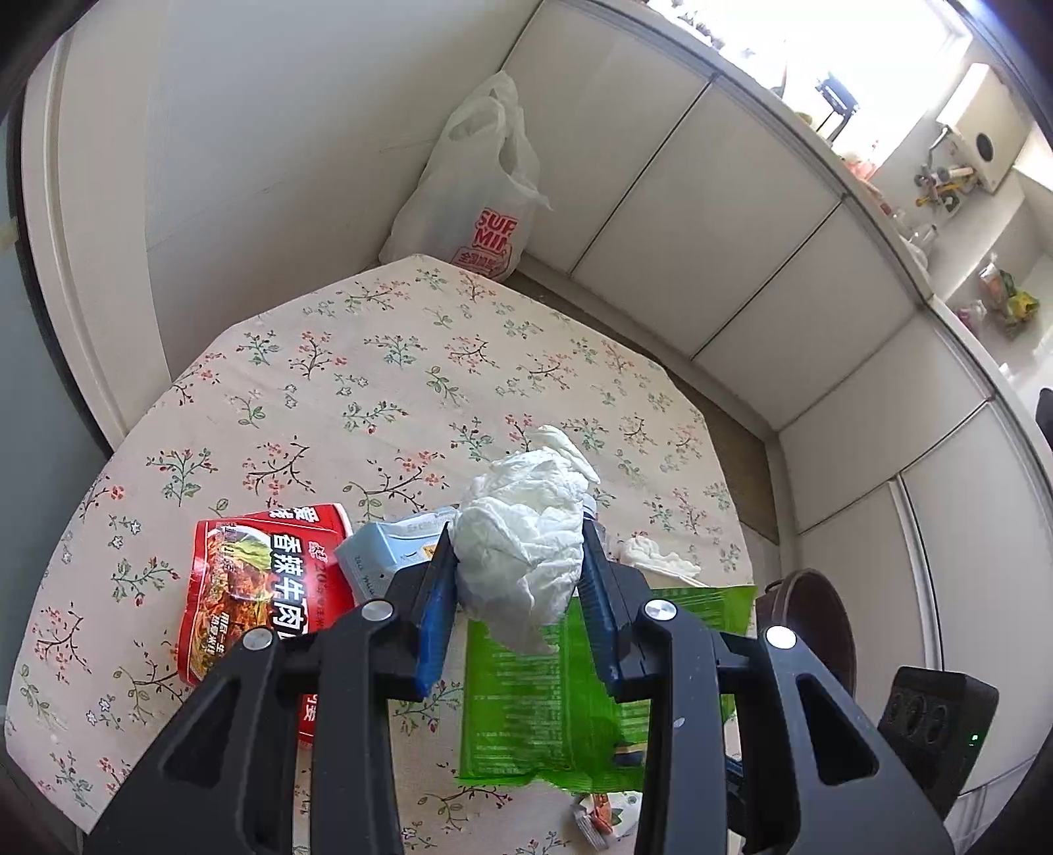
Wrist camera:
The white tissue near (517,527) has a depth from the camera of 9.8 cm.
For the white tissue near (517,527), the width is 3.3 cm.
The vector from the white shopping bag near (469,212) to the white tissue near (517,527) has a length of 75.7 cm.
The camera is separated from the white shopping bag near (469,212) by 69.5 cm.
